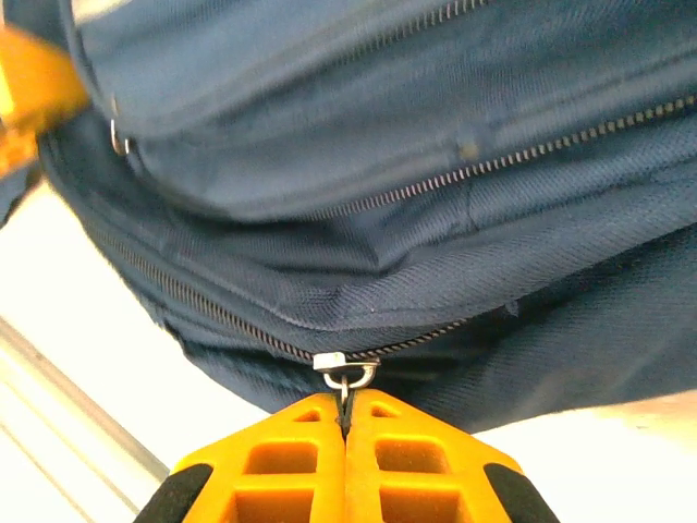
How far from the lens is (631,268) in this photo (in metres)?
0.086

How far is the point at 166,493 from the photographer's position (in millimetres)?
56

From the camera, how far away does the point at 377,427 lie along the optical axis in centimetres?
7.4

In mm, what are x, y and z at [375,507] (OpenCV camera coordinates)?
(4, 31, 54)

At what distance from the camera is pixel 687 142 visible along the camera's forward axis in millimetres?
73

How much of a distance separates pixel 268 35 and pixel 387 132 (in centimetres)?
3.4

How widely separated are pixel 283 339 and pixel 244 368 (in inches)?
0.79

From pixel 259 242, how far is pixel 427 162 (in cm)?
4.8

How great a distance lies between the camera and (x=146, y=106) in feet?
0.381

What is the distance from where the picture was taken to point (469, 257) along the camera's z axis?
0.273ft

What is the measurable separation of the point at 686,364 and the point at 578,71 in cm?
6.4

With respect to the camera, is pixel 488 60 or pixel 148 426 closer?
pixel 488 60

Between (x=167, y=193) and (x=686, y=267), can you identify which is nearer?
(x=686, y=267)

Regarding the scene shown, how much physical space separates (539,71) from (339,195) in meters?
0.047

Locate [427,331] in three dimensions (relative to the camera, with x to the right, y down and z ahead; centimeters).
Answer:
(1.6, 1.5, 8.7)

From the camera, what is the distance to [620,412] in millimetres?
129

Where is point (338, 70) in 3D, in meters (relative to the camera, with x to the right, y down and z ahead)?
(-0.002, -0.040, 0.090)

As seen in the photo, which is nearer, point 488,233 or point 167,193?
point 488,233

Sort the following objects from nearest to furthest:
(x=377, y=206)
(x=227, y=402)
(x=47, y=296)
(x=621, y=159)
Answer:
(x=621, y=159) < (x=377, y=206) < (x=227, y=402) < (x=47, y=296)

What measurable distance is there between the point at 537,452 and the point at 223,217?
123mm

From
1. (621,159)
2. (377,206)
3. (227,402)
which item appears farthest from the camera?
(227,402)

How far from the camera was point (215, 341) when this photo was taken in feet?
0.355

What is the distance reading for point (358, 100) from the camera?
0.093 m
